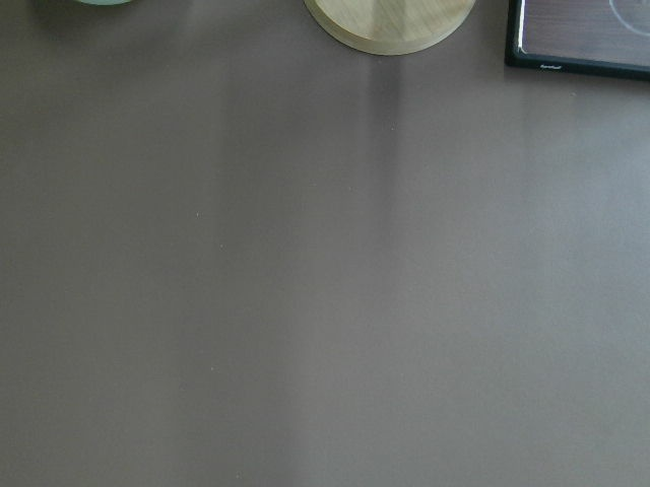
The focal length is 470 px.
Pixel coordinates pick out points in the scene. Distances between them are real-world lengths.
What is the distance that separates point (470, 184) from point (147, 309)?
0.891 ft

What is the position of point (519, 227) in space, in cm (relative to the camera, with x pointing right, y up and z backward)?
(15.1, 1.1, -36.8)

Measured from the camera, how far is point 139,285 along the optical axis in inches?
14.46

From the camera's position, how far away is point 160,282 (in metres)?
0.367

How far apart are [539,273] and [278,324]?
20.7 centimetres

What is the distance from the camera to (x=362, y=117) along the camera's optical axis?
14.67 inches

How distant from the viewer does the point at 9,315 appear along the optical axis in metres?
0.367

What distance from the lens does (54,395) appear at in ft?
1.194

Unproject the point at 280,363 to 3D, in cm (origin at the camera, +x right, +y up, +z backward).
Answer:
(-3.5, -9.4, -36.4)

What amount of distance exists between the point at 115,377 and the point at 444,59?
0.360 m

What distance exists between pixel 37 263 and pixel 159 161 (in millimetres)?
125

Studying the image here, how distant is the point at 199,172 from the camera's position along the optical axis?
37.2 cm

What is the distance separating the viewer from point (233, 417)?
1.188 ft

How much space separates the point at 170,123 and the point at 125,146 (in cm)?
4.0

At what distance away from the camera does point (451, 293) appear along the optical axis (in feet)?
1.200

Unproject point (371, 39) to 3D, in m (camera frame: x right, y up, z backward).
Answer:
(0.035, 0.157, -0.363)

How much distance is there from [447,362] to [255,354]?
0.149 m

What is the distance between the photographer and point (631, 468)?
359mm
